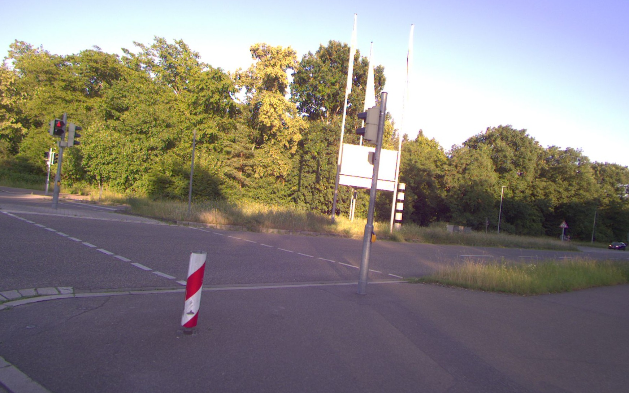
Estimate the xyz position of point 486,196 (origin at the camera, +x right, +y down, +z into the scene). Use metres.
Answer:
(28.40, 0.05, 57.96)

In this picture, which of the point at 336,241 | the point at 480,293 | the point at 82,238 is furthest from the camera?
the point at 336,241

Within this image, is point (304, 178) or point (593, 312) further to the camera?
point (304, 178)

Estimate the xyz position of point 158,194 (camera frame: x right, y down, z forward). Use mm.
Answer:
(-14787, -135, 34346)

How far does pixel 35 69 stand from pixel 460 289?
4674 cm

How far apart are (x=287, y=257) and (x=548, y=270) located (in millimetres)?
7544

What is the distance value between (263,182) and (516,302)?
33.4 m

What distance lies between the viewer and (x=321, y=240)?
566 inches

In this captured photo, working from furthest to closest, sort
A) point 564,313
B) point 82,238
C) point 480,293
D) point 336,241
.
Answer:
1. point 336,241
2. point 82,238
3. point 480,293
4. point 564,313

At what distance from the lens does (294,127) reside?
41.4 meters

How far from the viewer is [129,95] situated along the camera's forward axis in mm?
36778

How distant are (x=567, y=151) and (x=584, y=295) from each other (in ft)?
265

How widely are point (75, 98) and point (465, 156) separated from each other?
55715 mm

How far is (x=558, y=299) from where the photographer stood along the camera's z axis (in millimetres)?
7743

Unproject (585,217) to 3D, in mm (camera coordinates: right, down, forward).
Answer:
(59116, 4315, 75866)

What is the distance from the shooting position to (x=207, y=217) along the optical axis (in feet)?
45.6

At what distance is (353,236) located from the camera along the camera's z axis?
54.8ft

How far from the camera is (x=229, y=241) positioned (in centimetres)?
1068

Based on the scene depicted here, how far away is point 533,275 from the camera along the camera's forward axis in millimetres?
8689

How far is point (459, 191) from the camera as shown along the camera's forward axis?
59100 millimetres

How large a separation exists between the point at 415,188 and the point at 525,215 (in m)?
21.2

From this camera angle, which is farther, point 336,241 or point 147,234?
point 336,241

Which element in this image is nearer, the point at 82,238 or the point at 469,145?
the point at 82,238
